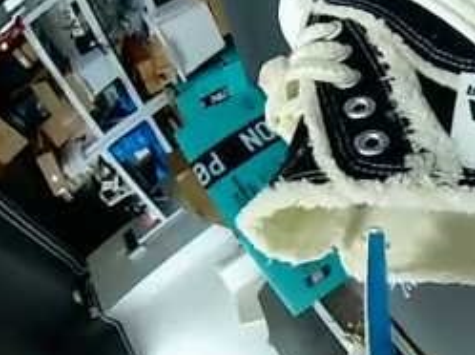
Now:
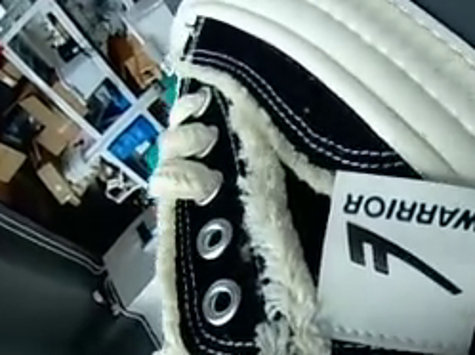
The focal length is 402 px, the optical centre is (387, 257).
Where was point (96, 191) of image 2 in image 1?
[90, 190]
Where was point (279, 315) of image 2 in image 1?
[423, 150]
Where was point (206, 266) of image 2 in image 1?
[355, 123]
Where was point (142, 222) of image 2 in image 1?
[129, 229]
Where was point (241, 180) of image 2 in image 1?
[384, 74]
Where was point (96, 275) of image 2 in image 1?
[78, 276]
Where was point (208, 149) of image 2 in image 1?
[345, 57]
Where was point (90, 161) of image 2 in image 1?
[89, 158]
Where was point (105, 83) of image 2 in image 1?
[116, 82]
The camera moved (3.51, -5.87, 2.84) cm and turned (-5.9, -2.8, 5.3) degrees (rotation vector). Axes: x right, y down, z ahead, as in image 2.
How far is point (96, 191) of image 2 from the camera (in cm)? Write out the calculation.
Match in image 1: (90, 190)
Lens distortion: too large to triangulate
Depth by eye ~ 292.1 cm
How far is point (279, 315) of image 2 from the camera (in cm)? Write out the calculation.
Match in image 1: (423, 150)
Lens distortion: small
Corrected for the turn = (423, 150) rotated by (5.9, 2.8, -5.3) degrees = (432, 100)
Disparity in y = 100 - 315 = -215 px
Pixels from centre = 100 - 257 = -157 px
Depth = (focal length * move down - pixels from centre * move ahead) / disparity = (402 * (-5.87) - (-157) * 2.84) / (-215) = (-2359.74 - (-445.88)) / (-215) = -1913.86 / (-215) = 8.9 cm
